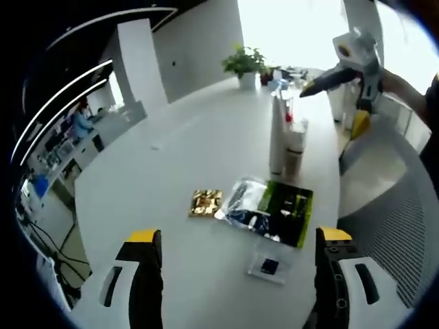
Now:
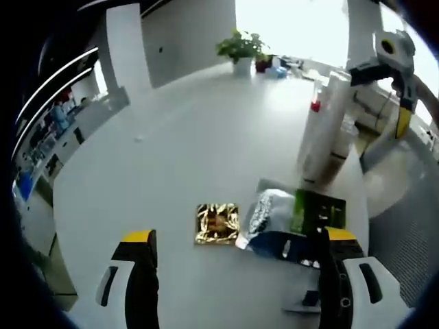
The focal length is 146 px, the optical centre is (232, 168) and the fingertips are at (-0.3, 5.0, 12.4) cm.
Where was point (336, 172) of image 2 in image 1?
[297, 166]
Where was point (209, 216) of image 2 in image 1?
[201, 197]
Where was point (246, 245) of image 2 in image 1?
[223, 217]
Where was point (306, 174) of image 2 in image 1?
[271, 168]
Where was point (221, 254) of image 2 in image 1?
[206, 223]
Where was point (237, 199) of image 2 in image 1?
[222, 187]
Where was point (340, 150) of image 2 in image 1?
[294, 146]
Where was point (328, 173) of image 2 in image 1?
[290, 166]
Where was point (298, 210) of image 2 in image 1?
[266, 196]
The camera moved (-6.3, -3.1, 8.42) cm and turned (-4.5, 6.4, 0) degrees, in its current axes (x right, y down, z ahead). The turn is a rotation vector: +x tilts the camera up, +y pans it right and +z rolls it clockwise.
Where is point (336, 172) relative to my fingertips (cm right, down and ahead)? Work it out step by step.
Match in image 1: (297, 166)
Lens distortion: too large to triangulate
Depth ≈ 17.4 cm
Right of the camera ≈ 15.1 cm
Down from the camera ≈ 0.5 cm
From the fingertips = (right, down, depth) − fingertips = (15.1, 0.5, 17.4) − (-0.3, 5.0, 12.4) = (15.4, -4.5, 5.0) cm
Would closing now pinch that exact spot? no
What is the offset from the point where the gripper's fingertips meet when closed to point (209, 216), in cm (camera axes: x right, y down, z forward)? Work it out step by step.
Match in image 1: (201, 197)
Lens distortion: small
With the camera's turn undone = (201, 197) rotated by (4.5, -6.4, 0) degrees = (184, 186)
Disparity in y = 186 − 216 = -30 px
Pixels from centre = 186 − 168 = 18 px
Depth = (focal length × move down − pixels from centre × move ahead) / disparity = (146 × (-3.1) − 18 × 8.42) / (-30) = (-452.6 − 151.56) / (-30) = -604.16 / (-30) = 20.1 cm
Right of the camera ≈ -3.4 cm
Down from the camera ≈ 6.9 cm
From the fingertips = (right, down, depth) − fingertips = (-3.4, 6.9, 20.1) − (-0.3, 5.0, 12.4) = (-3.1, 1.9, 7.7) cm
Would closing now pinch that exact spot? no
